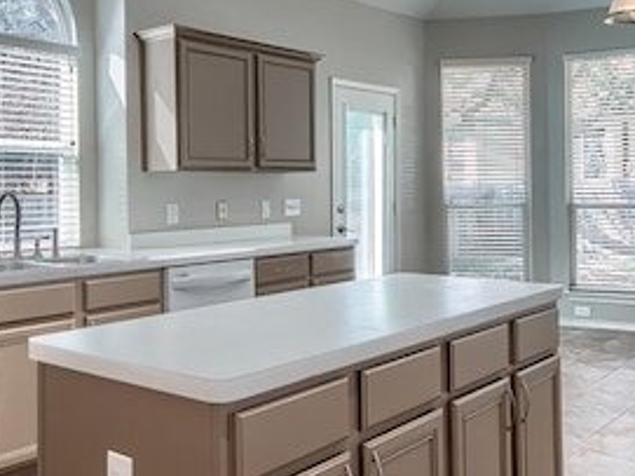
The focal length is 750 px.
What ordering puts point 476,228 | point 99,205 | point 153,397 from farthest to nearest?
point 476,228 > point 99,205 > point 153,397

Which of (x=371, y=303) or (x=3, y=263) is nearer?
(x=371, y=303)

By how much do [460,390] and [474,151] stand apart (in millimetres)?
4835

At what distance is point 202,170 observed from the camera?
14.5 feet

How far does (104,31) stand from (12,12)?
53 centimetres

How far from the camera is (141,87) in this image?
4363mm

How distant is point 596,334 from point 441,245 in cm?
150

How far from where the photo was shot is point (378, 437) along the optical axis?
6.14 ft

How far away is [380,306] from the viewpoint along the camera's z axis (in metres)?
2.31

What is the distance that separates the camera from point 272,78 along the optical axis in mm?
4803

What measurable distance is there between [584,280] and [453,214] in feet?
4.14

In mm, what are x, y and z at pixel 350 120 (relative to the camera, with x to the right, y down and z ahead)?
(269, -967, 6013)

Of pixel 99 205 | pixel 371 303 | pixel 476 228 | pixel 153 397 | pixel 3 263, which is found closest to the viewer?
pixel 153 397

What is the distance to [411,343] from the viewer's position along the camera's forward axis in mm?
1965

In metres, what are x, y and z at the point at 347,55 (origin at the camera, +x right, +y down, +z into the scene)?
(0.25, -1.48, 5.89)

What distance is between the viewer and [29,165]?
4154mm

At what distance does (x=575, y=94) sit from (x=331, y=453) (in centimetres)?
544

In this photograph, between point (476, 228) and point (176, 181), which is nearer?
point (176, 181)

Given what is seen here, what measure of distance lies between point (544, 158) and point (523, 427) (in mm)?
4521

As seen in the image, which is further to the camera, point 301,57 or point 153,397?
point 301,57

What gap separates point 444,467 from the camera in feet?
6.87

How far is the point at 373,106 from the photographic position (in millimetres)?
6197

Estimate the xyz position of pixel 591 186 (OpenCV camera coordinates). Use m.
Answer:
(2.37, -0.46, 6.40)
